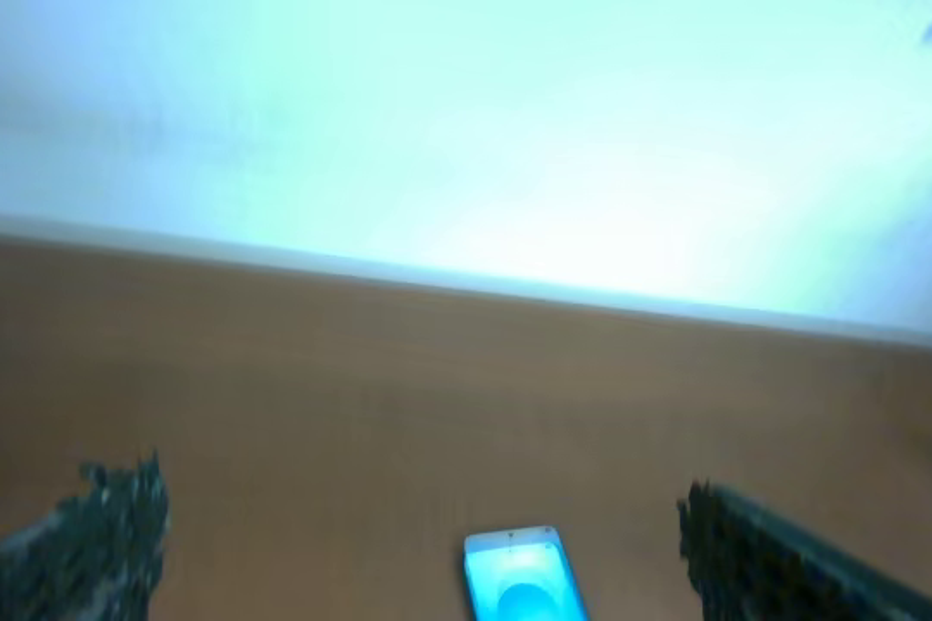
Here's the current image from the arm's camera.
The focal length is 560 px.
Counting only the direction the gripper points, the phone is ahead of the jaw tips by 19cm.
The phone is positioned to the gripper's right.
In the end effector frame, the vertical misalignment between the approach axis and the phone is 26cm down.
